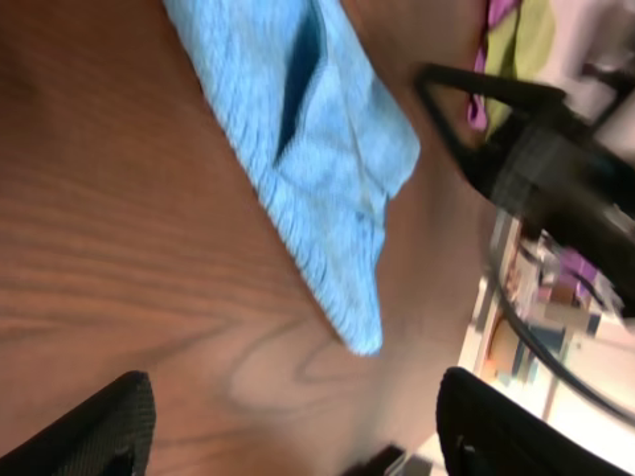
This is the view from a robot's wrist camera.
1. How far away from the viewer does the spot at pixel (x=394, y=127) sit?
I'd say 34.9 cm.
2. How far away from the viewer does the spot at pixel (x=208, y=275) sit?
I'd say 22.8 cm.
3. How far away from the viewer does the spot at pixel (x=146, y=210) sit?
I'd say 18.5 cm.
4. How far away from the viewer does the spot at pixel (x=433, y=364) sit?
I'd say 76.6 cm.
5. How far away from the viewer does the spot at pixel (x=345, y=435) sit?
I'd say 47.1 cm.
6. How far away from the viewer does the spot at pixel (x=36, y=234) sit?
I'd say 14.7 cm.
